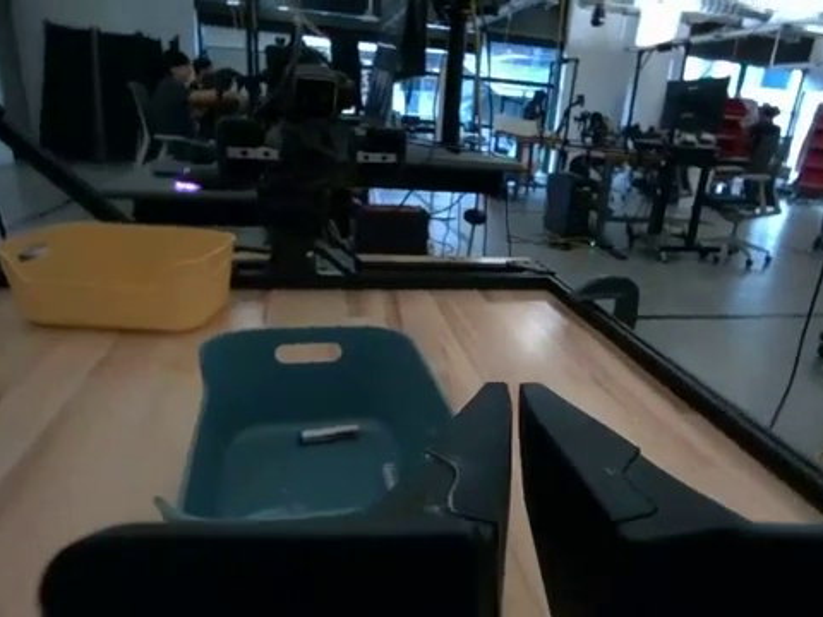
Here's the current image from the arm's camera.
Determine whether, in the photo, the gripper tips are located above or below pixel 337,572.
Above
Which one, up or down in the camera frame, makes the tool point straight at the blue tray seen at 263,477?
Down
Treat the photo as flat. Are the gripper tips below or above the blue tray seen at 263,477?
Above
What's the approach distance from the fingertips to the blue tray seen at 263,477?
205 mm
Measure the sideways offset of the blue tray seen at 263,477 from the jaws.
138 mm left
